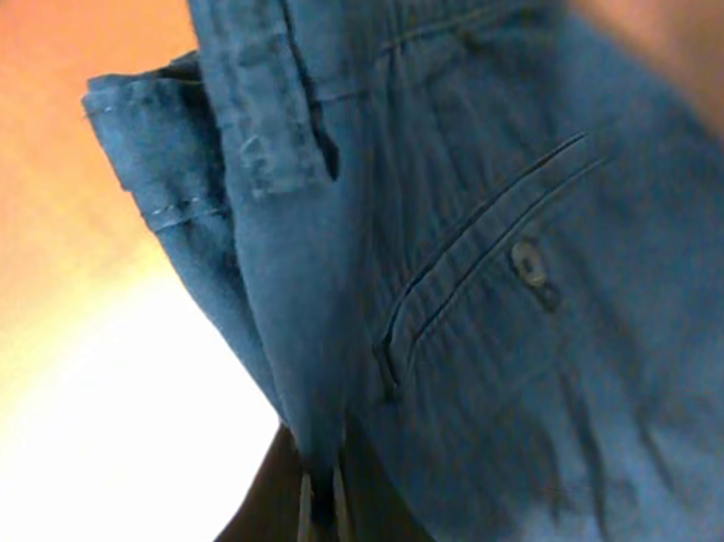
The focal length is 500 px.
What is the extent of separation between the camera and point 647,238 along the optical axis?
0.225m

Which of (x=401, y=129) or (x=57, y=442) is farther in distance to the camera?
(x=57, y=442)

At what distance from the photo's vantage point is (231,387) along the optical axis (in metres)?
0.236

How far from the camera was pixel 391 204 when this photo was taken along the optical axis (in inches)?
8.46

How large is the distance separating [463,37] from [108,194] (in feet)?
0.613

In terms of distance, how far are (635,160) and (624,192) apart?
0.015m

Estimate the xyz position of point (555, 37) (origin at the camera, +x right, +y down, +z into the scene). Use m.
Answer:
(0.087, -0.105, 0.231)

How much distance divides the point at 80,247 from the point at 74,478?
0.383 ft

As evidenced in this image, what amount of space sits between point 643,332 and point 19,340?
29.9cm

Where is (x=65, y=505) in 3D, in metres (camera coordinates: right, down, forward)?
(-0.150, 0.119, 0.238)

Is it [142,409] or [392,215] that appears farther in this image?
[142,409]

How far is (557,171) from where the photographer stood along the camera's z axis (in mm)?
226

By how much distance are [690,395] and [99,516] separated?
27.8cm

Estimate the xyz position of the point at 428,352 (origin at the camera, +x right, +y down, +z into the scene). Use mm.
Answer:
(27, 34, 212)

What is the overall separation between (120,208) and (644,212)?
244mm

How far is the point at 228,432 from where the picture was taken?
0.774ft

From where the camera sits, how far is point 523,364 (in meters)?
0.218

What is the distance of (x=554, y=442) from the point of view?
0.216 m

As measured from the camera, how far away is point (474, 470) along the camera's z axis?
212mm

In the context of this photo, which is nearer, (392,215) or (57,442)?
(392,215)

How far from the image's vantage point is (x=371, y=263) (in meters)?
0.210
